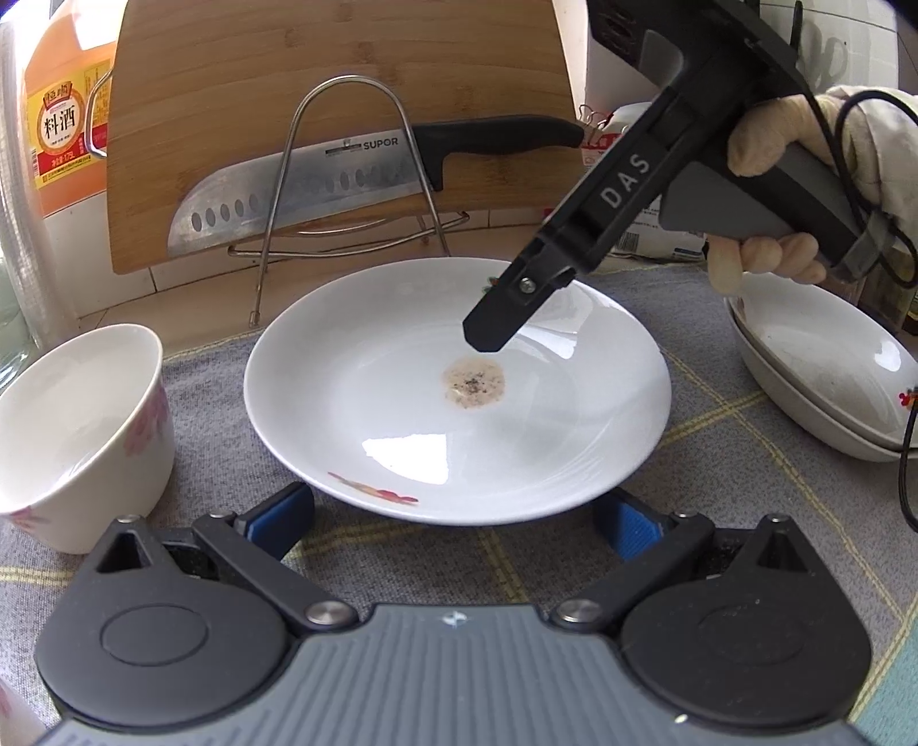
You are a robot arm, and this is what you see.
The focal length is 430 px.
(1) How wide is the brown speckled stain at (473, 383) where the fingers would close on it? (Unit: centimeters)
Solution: 3 centimeters
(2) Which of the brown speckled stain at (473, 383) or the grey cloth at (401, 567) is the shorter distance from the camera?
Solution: the grey cloth
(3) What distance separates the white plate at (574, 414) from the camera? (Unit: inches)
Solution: 7 inches
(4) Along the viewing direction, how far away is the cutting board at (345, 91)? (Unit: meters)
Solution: 0.23 meters
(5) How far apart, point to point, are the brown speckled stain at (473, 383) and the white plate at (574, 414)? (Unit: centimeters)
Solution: 5 centimeters
